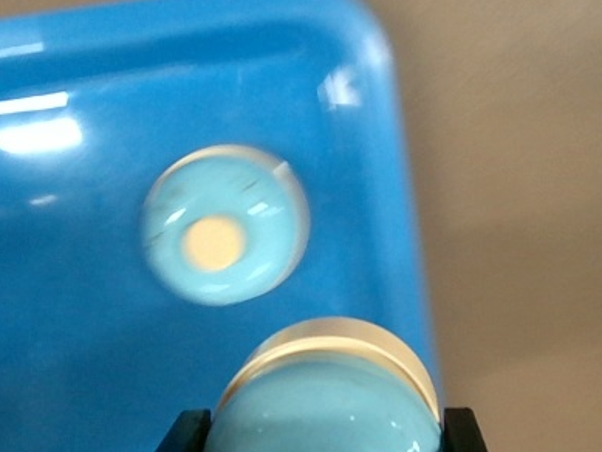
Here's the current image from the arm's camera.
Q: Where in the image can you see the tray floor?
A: (6, 197)
